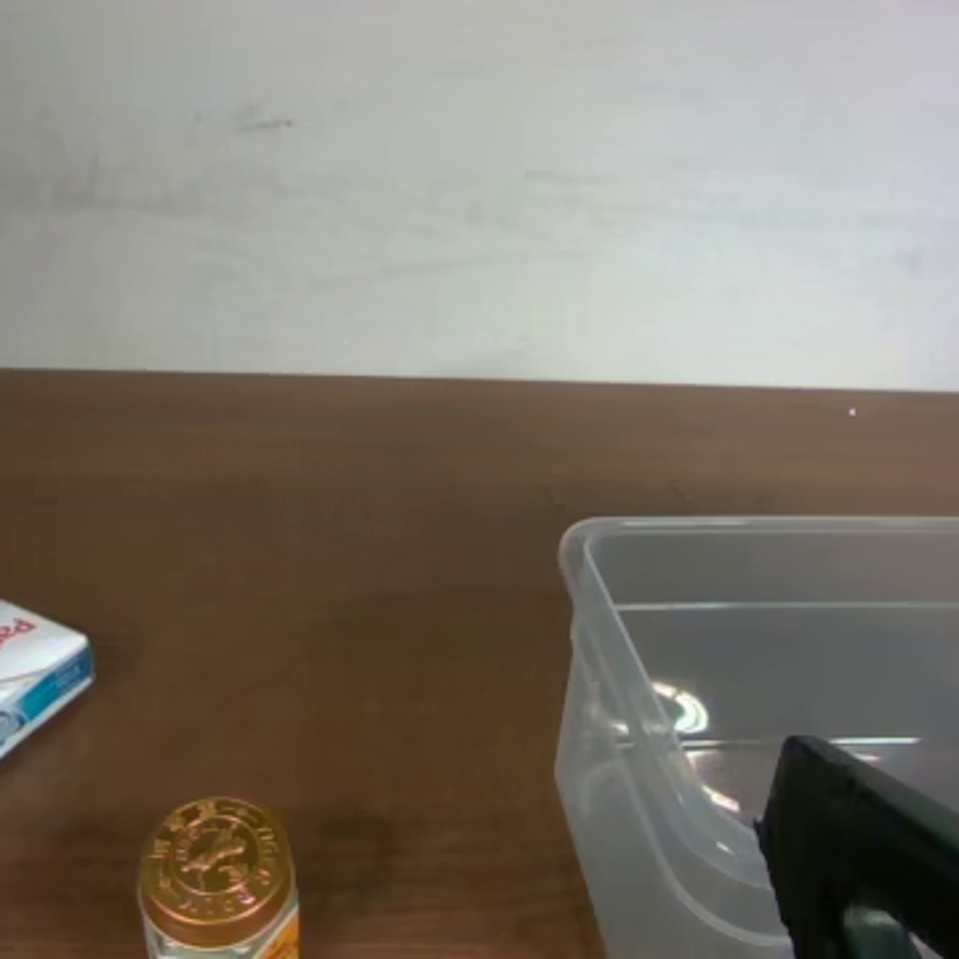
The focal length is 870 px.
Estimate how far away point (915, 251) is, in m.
0.614
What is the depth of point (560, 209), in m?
0.595
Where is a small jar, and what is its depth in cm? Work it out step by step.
Location: (222, 907)
Edge pixels: (139, 877), (294, 877)
Span in the image = 294 - 139 = 155 px
Physical span ~ 4.0 cm
Depth = focal length * physical span / span in the image = 870 * 4.0 / 155 = 22.5 cm
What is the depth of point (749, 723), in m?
0.328
